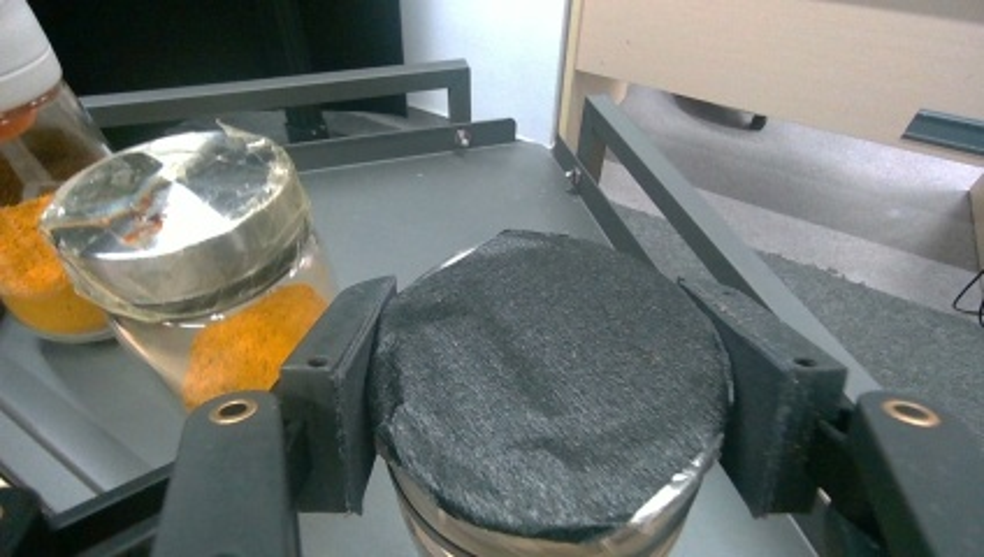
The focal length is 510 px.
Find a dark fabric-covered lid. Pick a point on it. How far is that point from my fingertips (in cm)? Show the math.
Where the fingertips would meet: at (531, 308), depth ≈ 11.2 cm
Dark fabric-covered lid: at (553, 400), depth ≈ 7.2 cm
Ahead = object depth - fingertip depth = 7.2 - 11.2 = -4.0 cm
Right of the fingertips ≈ 0.0 cm
Down from the fingertips ≈ 1.1 cm
Distance = √(ahead² + right² + down²) = √((-4.0)² + 0.0² + 1.1²) = 4.1 cm
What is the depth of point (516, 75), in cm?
182.4
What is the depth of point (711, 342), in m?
0.080
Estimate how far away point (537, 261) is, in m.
0.095
